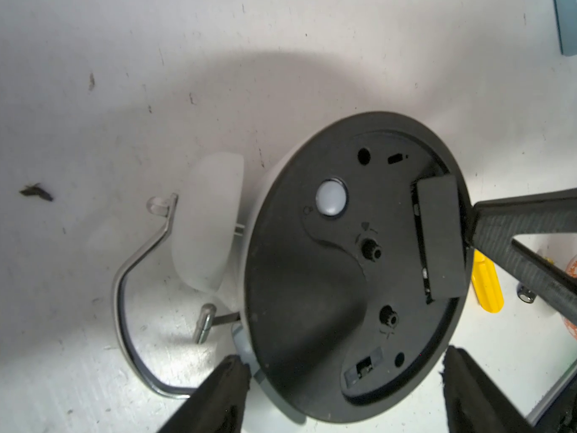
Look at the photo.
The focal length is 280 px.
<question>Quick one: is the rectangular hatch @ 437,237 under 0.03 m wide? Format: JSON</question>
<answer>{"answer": true}</answer>
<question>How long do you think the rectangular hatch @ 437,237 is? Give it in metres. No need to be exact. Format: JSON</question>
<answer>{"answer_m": 0.05}</answer>
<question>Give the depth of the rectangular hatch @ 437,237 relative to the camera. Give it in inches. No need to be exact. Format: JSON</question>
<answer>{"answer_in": 5}</answer>
